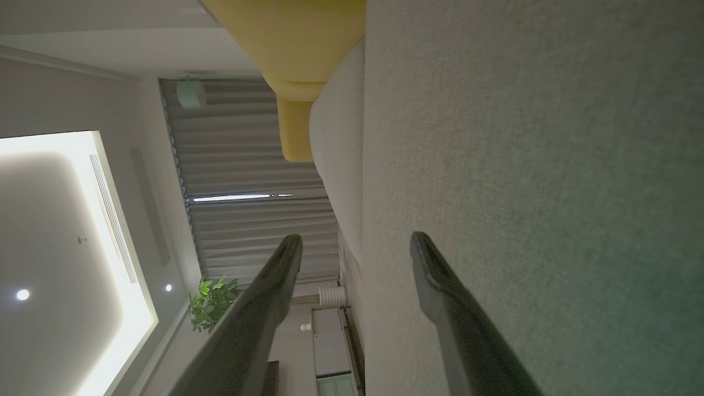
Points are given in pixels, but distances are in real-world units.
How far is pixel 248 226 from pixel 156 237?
108.4cm

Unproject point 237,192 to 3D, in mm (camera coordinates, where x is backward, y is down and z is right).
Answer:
(-3619, -369, -1534)

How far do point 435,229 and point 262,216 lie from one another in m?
3.839

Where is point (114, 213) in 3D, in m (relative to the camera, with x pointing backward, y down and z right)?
(-2.609, -0.066, -2.353)

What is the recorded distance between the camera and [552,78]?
9.5cm

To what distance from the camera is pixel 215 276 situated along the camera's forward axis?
3968mm

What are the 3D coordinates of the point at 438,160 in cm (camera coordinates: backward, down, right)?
(-17.1, -3.8, 5.4)

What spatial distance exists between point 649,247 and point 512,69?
82 mm

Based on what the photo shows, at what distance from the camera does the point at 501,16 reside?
0.113 meters

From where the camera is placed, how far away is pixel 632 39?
7.0 centimetres

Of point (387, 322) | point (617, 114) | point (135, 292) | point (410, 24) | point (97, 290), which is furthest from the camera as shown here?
point (135, 292)

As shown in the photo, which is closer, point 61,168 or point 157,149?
point 61,168

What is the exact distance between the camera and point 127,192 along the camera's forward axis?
2.826m

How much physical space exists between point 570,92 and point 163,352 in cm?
401.1

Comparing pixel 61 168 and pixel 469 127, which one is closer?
pixel 469 127

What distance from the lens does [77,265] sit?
2.329m

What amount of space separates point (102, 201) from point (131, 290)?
1011 millimetres

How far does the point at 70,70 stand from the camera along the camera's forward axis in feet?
6.884

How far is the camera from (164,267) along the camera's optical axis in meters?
3.432

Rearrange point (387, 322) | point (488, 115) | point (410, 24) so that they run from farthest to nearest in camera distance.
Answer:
1. point (387, 322)
2. point (410, 24)
3. point (488, 115)

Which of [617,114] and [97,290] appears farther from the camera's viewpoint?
[97,290]

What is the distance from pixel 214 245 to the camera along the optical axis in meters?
3.810

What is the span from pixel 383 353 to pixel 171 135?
385.3cm
